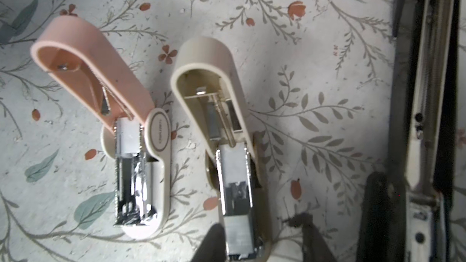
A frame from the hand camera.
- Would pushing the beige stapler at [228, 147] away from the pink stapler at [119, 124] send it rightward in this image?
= yes
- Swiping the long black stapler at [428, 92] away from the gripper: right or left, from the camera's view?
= right
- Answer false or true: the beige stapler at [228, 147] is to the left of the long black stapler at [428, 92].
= true
